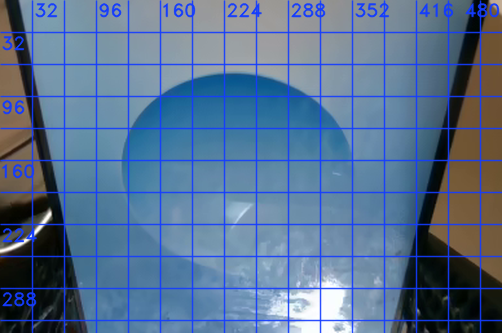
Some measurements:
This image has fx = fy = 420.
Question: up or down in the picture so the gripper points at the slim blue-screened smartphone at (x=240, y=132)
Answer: Up

